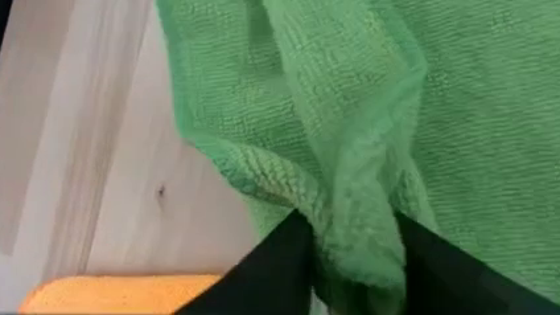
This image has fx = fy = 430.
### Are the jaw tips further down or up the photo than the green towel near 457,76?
down

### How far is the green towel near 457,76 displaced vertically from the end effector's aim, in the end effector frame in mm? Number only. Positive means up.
36

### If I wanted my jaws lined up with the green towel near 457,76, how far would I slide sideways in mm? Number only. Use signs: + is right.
36

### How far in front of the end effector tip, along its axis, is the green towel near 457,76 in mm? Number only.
32

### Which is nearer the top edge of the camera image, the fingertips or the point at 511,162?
the point at 511,162

